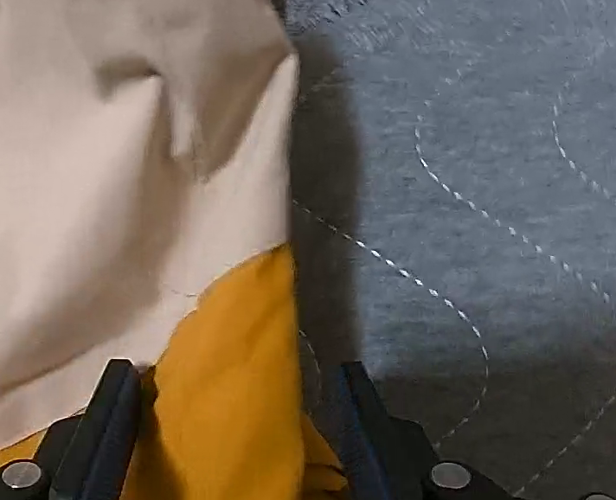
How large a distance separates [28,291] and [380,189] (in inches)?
4.43

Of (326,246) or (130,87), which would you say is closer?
(130,87)

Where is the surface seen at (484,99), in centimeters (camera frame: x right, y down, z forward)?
(6.5, -5.3, 18.3)

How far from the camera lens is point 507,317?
0.533ft

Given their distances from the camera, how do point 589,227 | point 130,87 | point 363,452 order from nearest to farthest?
1. point 363,452
2. point 130,87
3. point 589,227

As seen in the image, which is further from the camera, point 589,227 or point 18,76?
point 589,227

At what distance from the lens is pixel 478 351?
0.160 m

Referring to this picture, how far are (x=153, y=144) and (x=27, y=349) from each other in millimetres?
63

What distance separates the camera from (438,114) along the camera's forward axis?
182 mm

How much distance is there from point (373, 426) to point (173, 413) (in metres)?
0.045

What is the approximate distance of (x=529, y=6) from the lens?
19.2 cm

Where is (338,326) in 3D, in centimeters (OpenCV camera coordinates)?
(1.0, 2.4, 16.6)

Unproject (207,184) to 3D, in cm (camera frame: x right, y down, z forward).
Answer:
(-2.6, -1.7, 13.6)

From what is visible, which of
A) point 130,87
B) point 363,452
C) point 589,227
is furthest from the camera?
point 589,227

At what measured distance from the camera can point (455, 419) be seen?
0.509 feet

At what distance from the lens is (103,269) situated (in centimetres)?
12.5

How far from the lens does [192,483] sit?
105 mm

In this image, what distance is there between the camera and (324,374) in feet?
0.531

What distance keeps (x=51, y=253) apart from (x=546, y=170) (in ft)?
0.518

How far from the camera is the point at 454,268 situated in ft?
0.551

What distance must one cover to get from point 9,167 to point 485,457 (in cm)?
16.2

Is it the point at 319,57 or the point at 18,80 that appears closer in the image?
the point at 18,80

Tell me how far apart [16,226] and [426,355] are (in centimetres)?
12.3
